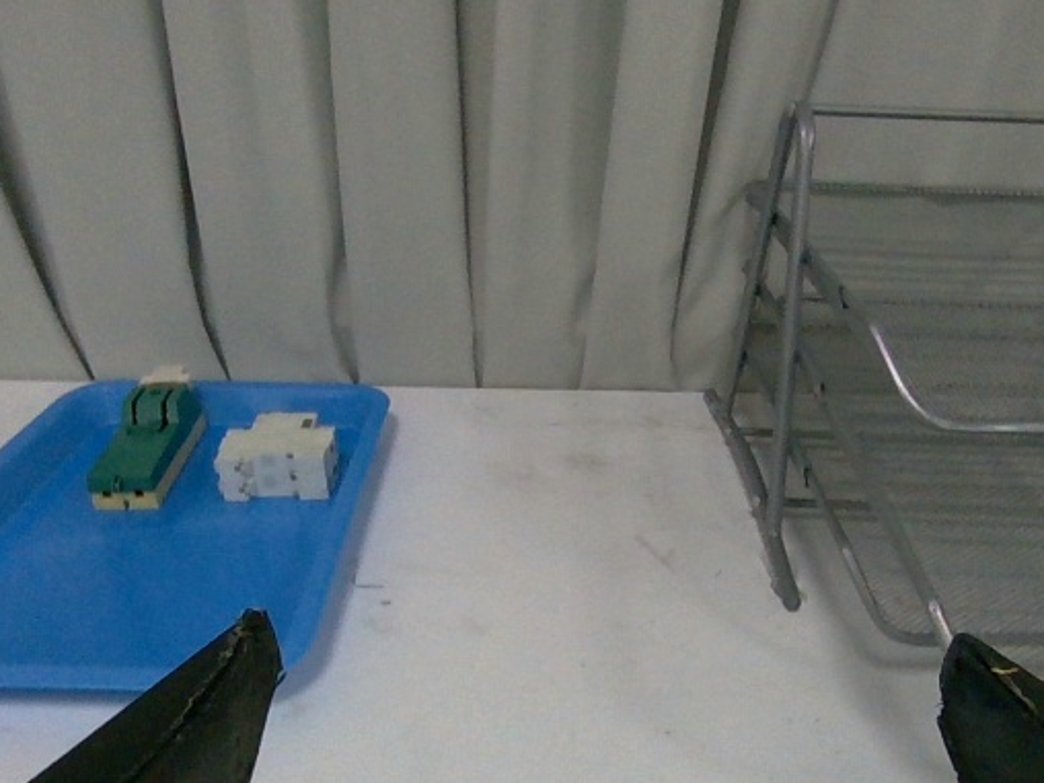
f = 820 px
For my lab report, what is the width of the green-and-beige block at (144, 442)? 5.4 centimeters.
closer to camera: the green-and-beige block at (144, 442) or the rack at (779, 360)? The rack.
